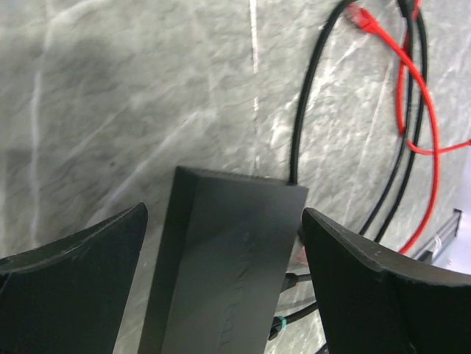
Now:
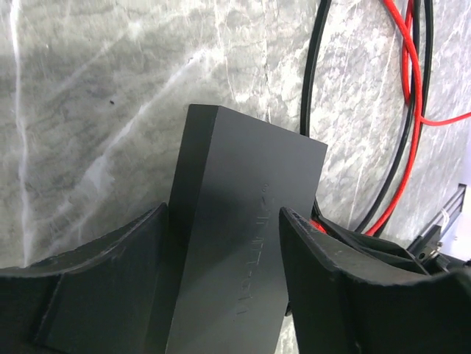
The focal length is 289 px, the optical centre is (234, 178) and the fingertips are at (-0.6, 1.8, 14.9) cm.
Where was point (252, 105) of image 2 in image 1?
[241, 155]
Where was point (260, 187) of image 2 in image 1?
[241, 236]
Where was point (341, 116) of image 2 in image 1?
[329, 157]
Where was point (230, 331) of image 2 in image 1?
out of view
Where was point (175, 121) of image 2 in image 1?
[168, 175]
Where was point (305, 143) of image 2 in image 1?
[286, 192]
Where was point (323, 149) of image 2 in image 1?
[304, 193]
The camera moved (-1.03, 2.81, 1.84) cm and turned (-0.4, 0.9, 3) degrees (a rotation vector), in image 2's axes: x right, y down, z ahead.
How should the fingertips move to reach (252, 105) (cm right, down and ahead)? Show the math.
Match in image 1: (241, 155)
Lens distortion: small
Without the rotation = (241, 155) rotated by (0.4, -0.9, -3) degrees = (235, 153)
Disparity in y = 153 - 105 = 48 px
Pixels from centre = 153 - 178 = -25 px
Depth = (focal length × move down - pixels from centre × move ahead) / disparity = (289 × 2.81 - (-25) × 1.84) / 48 = (812.09 - (-46)) / 48 = 858.09 / 48 = 17.9 cm
Right of the camera = (x - centre x) × depth / focal length = (252 - 234) × 17.9 / 289 = 1.1 cm
Down from the camera = (y - centre y) × depth / focal length = (105 - 178) × 17.9 / 289 = -4.5 cm
Offset = (right, down, depth) - fingertips = (1.1, -4.5, 17.9) - (-0.6, 1.8, 14.9) = (1.7, -6.3, 3.0) cm
Between the fingers? no
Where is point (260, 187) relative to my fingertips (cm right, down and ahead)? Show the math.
Match in image 1: (241, 236)
Lens distortion: small
Without the rotation = (241, 236) rotated by (0.4, -0.9, -3) degrees = (239, 234)
Disparity in y = 234 - 187 = 47 px
Pixels from centre = 234 - 178 = 56 px
Depth = (focal length × move down - pixels from centre × move ahead) / disparity = (289 × 2.81 - 56 × 1.84) / 47 = (812.09 - 103.04) / 47 = 709.05 / 47 = 15.1 cm
Right of the camera = (x - centre x) × depth / focal length = (260 - 234) × 15.1 / 289 = 1.4 cm
Down from the camera = (y - centre y) × depth / focal length = (187 - 178) × 15.1 / 289 = 0.5 cm
Offset = (right, down, depth) - fingertips = (1.4, 0.5, 15.1) - (-0.6, 1.8, 14.9) = (2.0, -1.3, 0.2) cm
Between the fingers? maybe
